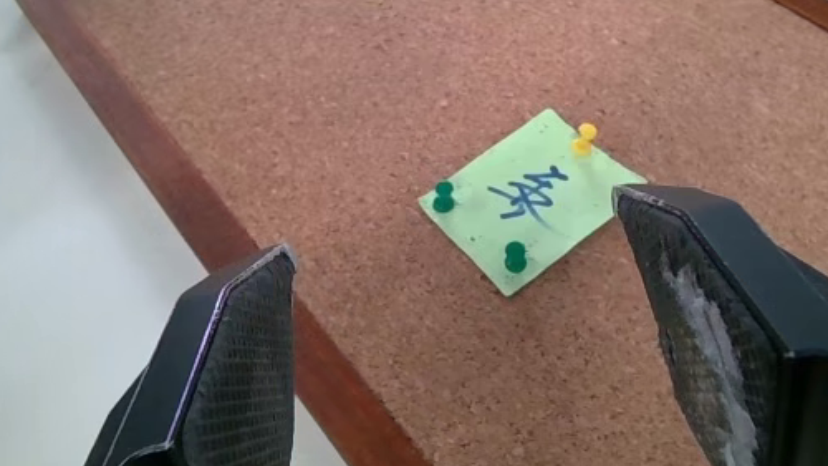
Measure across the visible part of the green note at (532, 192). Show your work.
Actual size ≈ 5.1 cm
Endpoints: (495, 145), (574, 246)
Size in the image = √((574 − 495)² + (246 − 145)²) = 128 px
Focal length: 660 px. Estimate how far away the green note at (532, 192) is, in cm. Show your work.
Distance = focal length × actual size / size in the image = 660 × 5.1 / 128 = 26.3 cm
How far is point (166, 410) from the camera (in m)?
0.064
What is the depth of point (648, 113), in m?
0.273
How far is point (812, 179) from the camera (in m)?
0.259
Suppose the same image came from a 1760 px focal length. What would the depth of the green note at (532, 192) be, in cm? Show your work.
Distance = focal length × actual size / size in the image = 1760 × 5.1 / 128 = 70.1 cm
